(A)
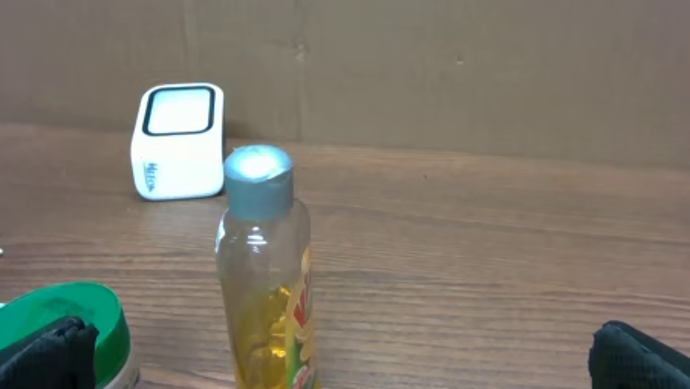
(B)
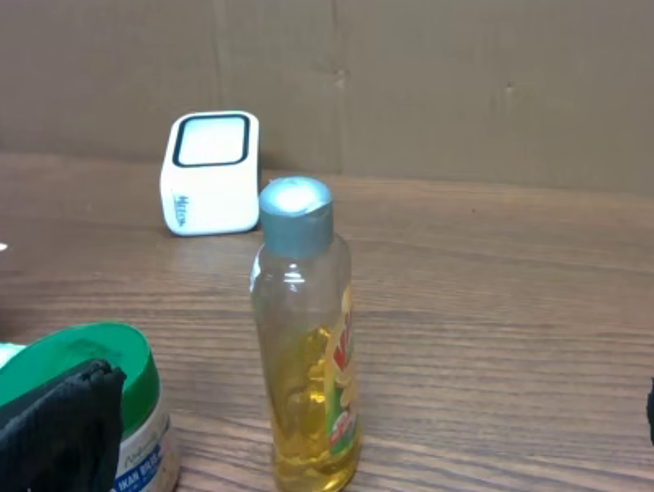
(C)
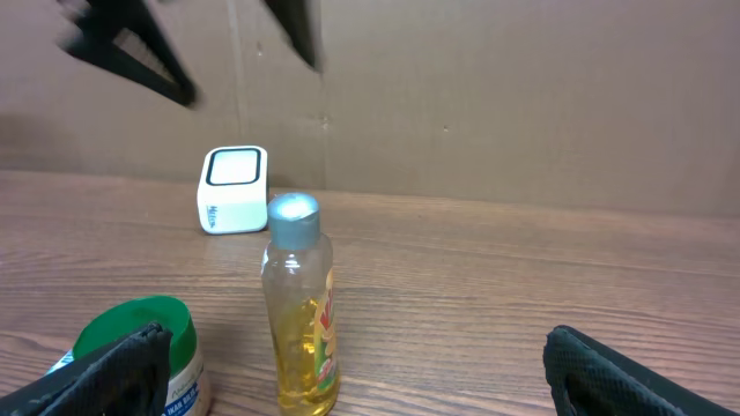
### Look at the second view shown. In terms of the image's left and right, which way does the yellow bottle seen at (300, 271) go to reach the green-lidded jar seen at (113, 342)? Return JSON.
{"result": "left"}

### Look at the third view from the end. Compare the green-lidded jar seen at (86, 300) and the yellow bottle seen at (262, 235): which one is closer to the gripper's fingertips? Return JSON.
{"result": "yellow bottle"}

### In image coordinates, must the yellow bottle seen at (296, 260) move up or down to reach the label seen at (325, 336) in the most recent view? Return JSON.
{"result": "down"}

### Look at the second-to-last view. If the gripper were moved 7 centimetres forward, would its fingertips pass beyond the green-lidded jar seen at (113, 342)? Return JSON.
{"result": false}

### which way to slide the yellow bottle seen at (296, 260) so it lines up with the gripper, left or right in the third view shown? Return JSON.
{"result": "right"}

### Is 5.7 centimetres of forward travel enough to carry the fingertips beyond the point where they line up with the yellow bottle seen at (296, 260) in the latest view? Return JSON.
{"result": false}

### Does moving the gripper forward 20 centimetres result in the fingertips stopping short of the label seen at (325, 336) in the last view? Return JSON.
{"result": false}

